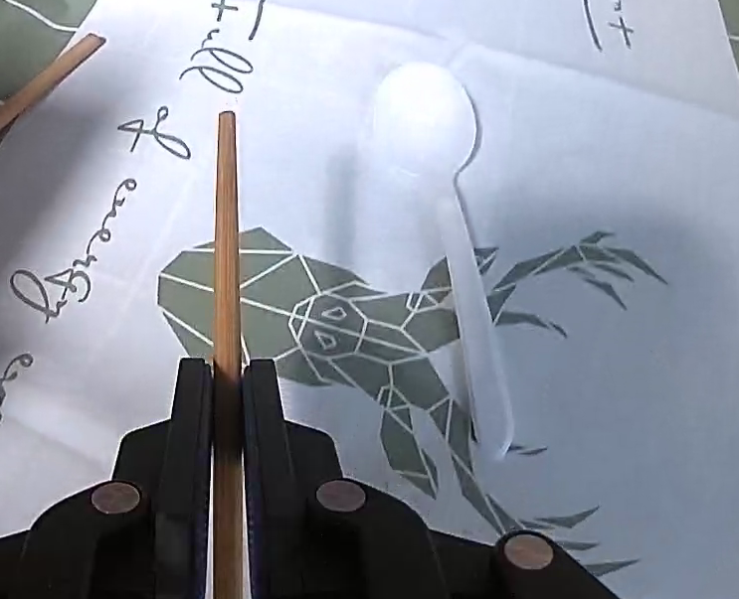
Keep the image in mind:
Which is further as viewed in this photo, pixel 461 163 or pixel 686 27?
pixel 686 27

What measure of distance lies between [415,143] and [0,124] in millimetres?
162

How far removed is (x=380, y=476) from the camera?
163 millimetres

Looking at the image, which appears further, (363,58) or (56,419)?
(363,58)

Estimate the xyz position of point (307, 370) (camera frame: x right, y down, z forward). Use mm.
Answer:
(-17, 20, 176)

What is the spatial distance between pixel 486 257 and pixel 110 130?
142 mm

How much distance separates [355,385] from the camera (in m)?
0.175

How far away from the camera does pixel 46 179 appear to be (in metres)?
0.197

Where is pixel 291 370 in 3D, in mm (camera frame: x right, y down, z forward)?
(-22, 20, 176)

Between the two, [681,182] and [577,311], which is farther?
[681,182]

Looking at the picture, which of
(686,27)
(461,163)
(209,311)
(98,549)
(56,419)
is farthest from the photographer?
(686,27)

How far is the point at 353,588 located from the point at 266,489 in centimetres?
2.0

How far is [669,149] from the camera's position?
215 mm

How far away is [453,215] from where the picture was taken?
199mm

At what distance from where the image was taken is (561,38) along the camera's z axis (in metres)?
0.235

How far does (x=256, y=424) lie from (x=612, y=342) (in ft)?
0.422

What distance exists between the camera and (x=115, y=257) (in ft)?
0.614

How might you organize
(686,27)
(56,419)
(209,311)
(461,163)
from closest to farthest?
(56,419)
(209,311)
(461,163)
(686,27)

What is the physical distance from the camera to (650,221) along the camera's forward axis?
202 millimetres

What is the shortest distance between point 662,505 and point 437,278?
102mm

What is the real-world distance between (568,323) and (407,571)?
0.430ft

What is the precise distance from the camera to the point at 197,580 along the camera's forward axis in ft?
0.235

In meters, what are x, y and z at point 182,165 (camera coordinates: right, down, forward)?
(-0.064, -0.046, 0.202)
